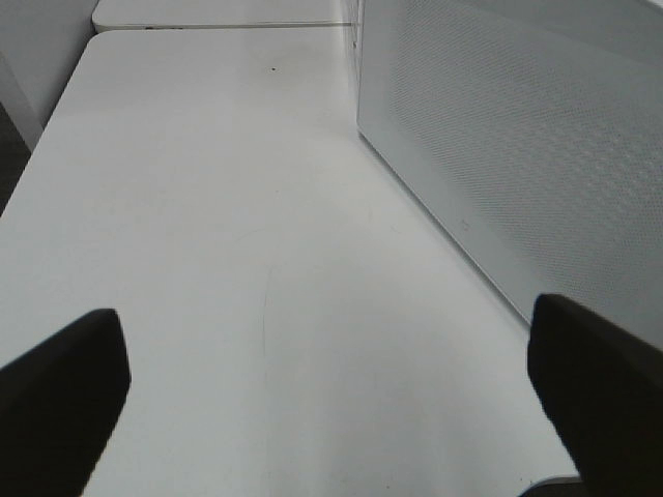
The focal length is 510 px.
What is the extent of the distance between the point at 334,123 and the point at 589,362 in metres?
0.492

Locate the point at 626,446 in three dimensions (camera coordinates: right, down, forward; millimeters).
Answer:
(51, 38, 88)

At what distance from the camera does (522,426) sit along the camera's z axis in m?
0.356

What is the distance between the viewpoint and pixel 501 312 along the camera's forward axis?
1.358 feet

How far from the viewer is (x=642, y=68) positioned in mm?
242

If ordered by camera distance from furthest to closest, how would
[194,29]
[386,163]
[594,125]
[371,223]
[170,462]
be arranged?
[194,29], [386,163], [371,223], [170,462], [594,125]

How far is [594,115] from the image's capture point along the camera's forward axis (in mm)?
276

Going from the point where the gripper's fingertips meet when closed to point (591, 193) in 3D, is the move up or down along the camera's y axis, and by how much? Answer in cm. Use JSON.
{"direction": "up", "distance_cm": 5.1}

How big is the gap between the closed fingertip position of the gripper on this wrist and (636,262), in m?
0.236

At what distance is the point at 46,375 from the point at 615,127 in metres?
0.276

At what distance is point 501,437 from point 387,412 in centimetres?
7.8

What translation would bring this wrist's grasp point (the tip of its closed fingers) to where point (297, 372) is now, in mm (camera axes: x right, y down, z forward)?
(-23, 77, 258)

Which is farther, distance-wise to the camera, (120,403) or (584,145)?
(584,145)

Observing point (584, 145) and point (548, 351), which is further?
point (584, 145)

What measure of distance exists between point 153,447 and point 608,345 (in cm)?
32.8

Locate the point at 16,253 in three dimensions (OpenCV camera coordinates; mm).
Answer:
(-274, 24, 451)

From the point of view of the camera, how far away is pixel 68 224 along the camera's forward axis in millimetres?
472

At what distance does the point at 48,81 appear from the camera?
23.50 inches

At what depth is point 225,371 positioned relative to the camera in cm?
37.9

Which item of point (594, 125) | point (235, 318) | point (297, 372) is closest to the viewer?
point (594, 125)

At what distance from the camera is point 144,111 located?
58.0cm

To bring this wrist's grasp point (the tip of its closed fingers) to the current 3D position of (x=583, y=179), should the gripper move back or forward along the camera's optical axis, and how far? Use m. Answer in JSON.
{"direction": "forward", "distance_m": 0.177}

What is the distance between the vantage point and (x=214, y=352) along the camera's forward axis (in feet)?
1.277

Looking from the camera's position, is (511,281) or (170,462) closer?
(170,462)

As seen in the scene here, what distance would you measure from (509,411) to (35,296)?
378 millimetres

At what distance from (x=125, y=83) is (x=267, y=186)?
251 millimetres

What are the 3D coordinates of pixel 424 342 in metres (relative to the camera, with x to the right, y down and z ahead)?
(0.073, 0.090, 0.396)
